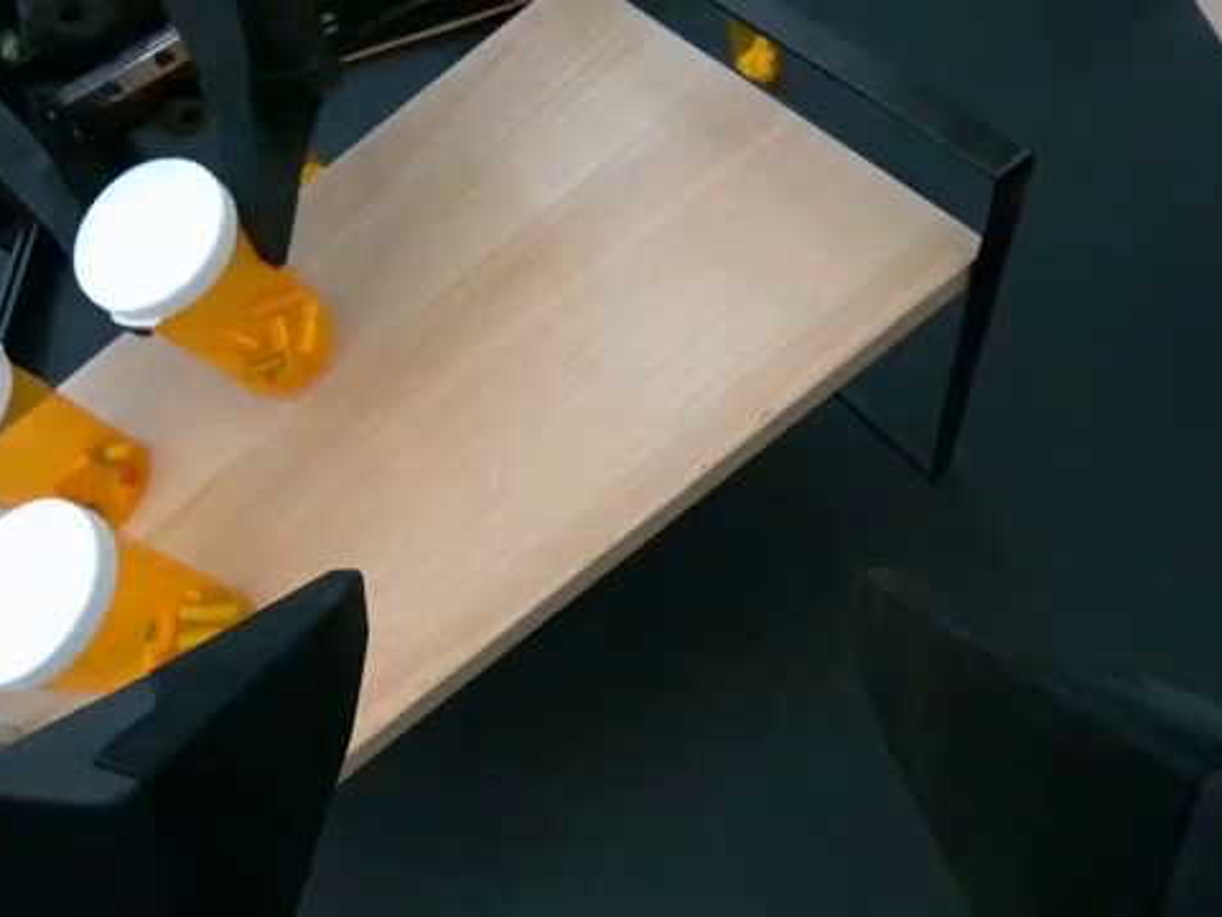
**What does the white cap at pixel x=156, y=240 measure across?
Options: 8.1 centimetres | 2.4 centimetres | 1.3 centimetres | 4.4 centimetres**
4.4 centimetres

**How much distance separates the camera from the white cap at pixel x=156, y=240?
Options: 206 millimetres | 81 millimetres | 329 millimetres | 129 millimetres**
206 millimetres

